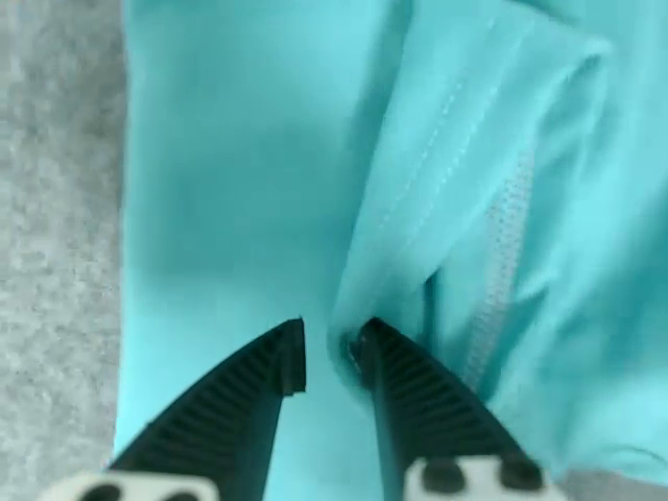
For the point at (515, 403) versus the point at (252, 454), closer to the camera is the point at (252, 454).
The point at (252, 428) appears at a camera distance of 9 centimetres.
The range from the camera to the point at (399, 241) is 12 centimetres.
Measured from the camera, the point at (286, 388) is 12 centimetres away.
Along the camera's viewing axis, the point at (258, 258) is 13 centimetres out.
